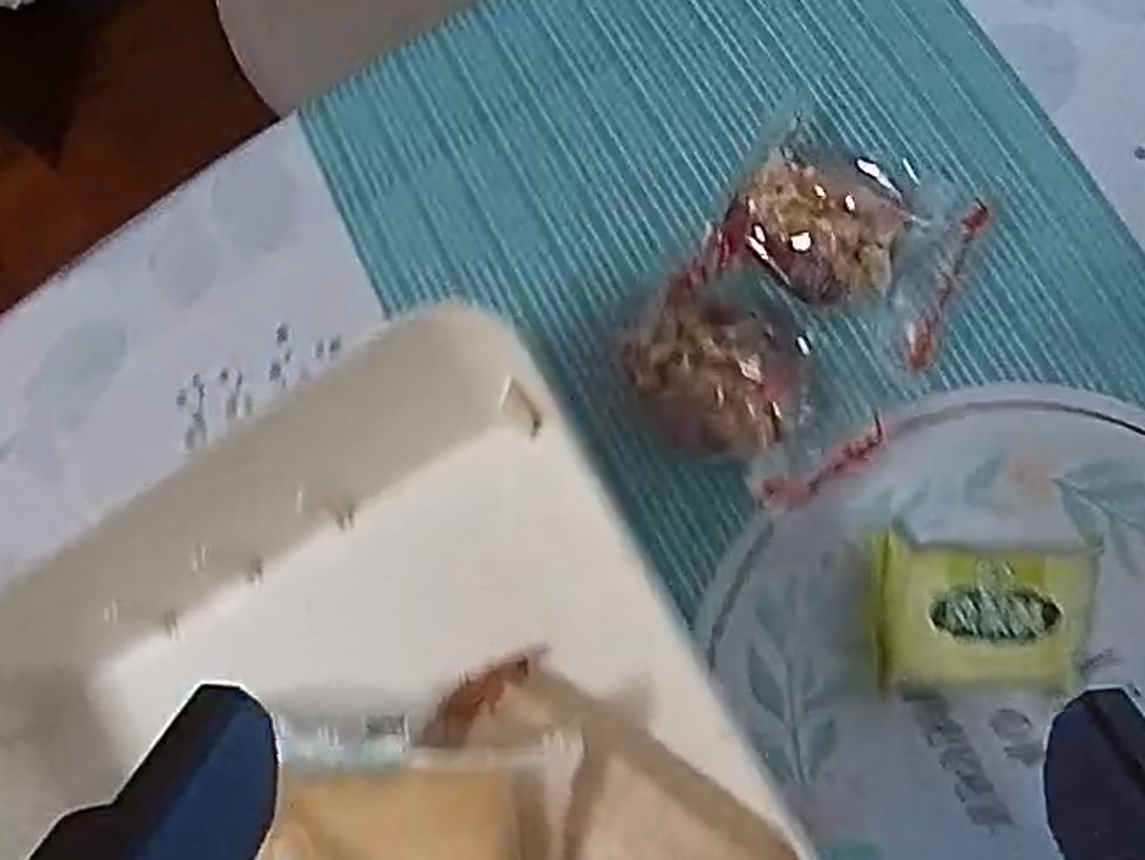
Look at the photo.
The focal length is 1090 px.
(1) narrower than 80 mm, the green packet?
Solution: yes
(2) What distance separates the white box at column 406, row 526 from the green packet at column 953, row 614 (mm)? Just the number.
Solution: 171
